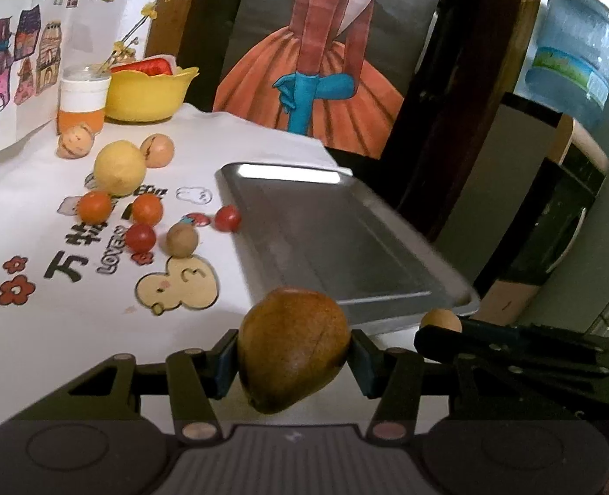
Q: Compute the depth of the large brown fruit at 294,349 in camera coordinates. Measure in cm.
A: 11.5 cm
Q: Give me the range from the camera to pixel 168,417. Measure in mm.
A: 137 mm
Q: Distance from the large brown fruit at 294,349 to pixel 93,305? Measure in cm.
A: 14.6 cm
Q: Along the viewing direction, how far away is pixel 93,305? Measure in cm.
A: 17.6 cm
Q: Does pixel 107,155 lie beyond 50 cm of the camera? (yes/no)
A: no
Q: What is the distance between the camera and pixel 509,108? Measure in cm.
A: 70.1 cm
